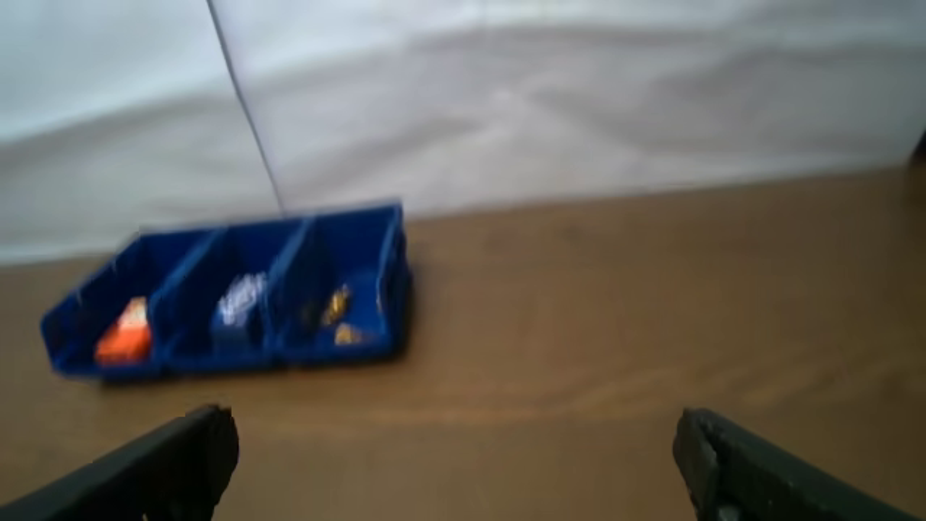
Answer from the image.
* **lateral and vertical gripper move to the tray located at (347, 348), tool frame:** 10 cm to the left and 17 cm down
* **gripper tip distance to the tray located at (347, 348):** 30 cm
